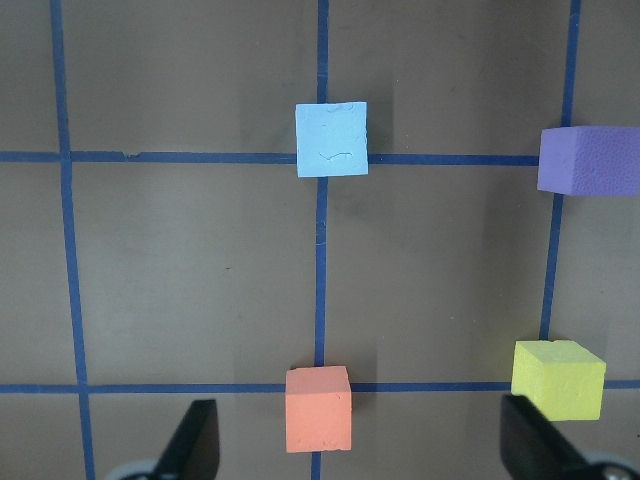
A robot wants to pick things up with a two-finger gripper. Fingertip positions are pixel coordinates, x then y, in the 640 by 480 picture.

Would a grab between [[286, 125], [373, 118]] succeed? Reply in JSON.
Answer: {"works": true}

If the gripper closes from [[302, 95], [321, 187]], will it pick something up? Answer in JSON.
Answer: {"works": true}

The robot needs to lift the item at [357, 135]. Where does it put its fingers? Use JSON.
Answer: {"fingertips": [[286, 142], [374, 139]]}

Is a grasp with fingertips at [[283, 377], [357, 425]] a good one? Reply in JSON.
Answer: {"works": true}

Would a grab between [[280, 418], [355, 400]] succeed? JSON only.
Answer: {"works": true}

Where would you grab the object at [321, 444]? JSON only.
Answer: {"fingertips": [[277, 407], [358, 404]]}

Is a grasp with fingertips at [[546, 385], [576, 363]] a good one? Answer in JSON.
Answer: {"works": false, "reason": "too_narrow"}

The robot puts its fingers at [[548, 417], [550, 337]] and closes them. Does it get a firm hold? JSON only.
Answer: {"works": true}

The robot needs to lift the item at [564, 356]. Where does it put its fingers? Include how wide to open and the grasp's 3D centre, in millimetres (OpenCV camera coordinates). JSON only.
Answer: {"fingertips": [[526, 400], [597, 349]], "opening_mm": 86, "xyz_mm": [239, 135, 464]}

